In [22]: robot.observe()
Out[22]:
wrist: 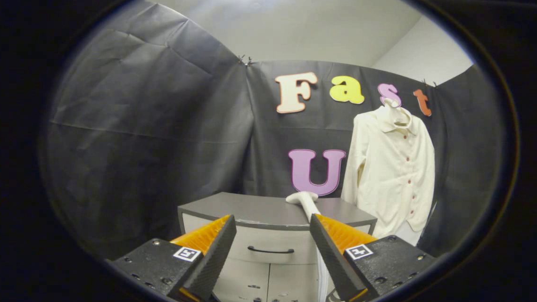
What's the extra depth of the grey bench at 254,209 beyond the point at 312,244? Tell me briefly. by 12.9 centimeters
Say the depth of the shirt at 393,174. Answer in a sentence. It's roughly 40.4 centimeters from the lens.
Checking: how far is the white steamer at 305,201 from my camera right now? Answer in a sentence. I'd say 38.9 centimeters.
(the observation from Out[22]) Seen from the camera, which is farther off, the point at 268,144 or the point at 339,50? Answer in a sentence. The point at 339,50 is the farther one.
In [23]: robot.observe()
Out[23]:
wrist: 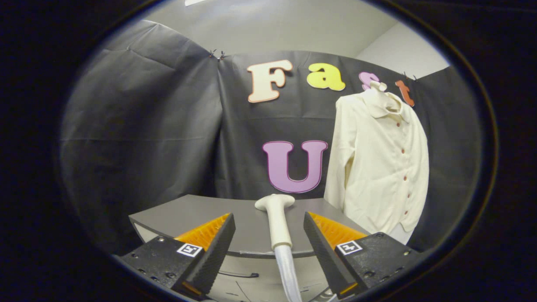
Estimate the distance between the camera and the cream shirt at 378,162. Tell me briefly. 30.4 centimeters, roughly.
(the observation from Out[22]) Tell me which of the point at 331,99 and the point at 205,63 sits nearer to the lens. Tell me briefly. Going with the point at 205,63.
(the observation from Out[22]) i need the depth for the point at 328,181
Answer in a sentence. That's 78.0 centimeters.
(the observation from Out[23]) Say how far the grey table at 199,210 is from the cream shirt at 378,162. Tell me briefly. Roughly 51.2 centimeters.
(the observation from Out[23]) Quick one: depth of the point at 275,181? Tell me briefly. Around 71.3 centimeters.
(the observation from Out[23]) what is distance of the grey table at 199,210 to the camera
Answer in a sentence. Its depth is about 32.7 centimeters.
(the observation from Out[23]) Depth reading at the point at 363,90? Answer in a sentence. It's about 68.0 centimeters away.
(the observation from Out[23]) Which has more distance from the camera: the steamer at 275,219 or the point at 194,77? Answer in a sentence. The point at 194,77, it's more distant.
